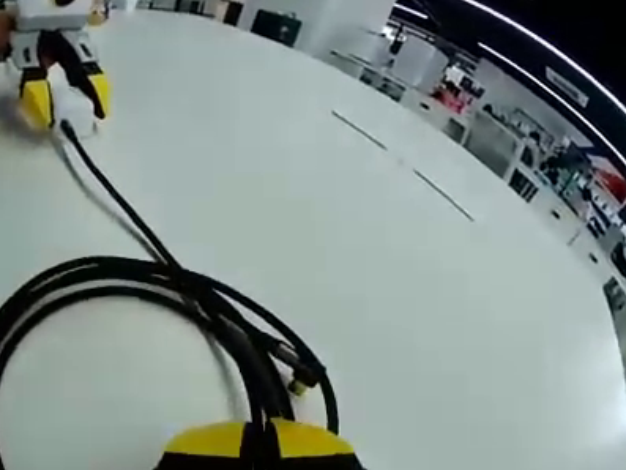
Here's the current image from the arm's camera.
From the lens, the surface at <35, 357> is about 9.7 centimeters away.
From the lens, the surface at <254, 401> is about 13.1 centimeters away.
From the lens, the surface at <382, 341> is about 19.3 centimeters away.
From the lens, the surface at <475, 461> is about 15.0 centimeters away.
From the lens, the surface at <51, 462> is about 7.1 centimeters away.
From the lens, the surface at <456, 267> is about 31.2 centimeters away.
